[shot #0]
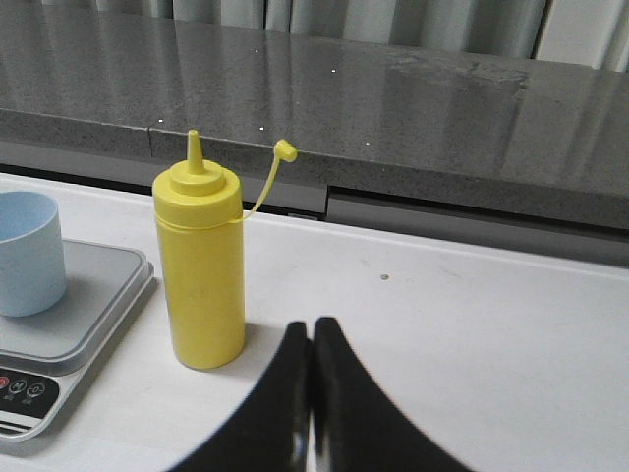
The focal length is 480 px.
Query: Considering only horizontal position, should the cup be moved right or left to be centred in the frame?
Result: Right.
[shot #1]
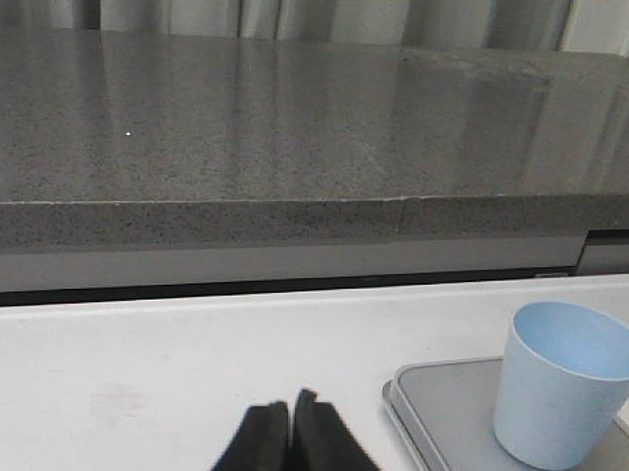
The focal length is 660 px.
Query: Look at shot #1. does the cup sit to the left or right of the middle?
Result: Right.
